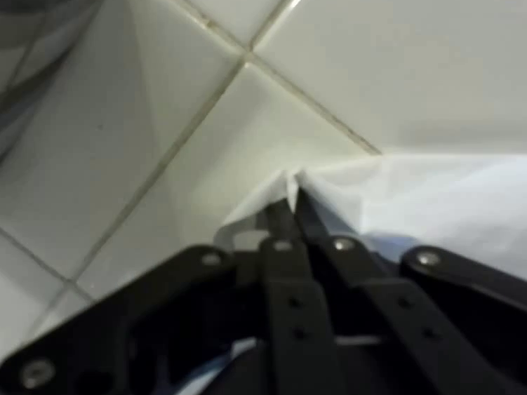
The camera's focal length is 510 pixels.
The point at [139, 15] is 0 inches above the countertop.
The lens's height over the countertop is 7 inches.
